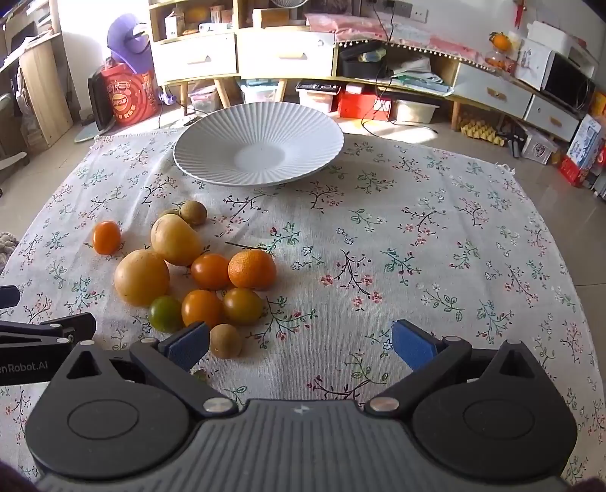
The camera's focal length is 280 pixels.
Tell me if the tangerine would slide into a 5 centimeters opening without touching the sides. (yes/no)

Yes

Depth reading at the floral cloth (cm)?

26.8 centimeters

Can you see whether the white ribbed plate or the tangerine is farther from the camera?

The white ribbed plate

